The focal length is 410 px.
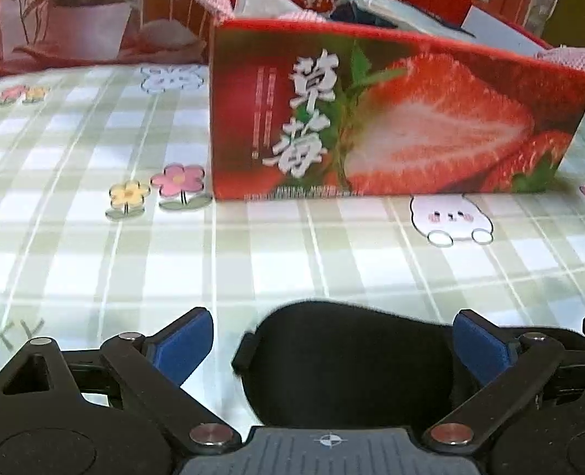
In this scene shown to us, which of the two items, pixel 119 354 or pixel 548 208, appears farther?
pixel 548 208

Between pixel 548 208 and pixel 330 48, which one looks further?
pixel 548 208

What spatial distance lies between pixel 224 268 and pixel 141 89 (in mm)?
260

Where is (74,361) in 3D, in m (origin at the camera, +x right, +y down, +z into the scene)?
(-0.054, 0.031, 0.087)

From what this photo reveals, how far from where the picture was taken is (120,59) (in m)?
0.509

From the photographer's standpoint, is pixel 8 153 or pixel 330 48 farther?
pixel 8 153

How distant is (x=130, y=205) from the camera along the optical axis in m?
0.268

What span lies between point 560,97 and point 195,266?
287 mm

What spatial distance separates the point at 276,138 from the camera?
0.249 meters

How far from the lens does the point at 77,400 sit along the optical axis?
66 millimetres

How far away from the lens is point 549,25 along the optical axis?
0.511 meters

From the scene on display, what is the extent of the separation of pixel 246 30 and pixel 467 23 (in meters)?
0.334

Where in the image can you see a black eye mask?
[344, 366]

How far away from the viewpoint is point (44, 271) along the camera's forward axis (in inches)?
8.69

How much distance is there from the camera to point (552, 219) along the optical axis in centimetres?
30.1

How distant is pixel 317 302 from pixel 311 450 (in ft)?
0.520

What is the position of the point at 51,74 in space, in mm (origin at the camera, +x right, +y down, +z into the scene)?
(-310, -198, 421)

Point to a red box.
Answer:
[394, 120]

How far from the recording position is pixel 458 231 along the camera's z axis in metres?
0.280
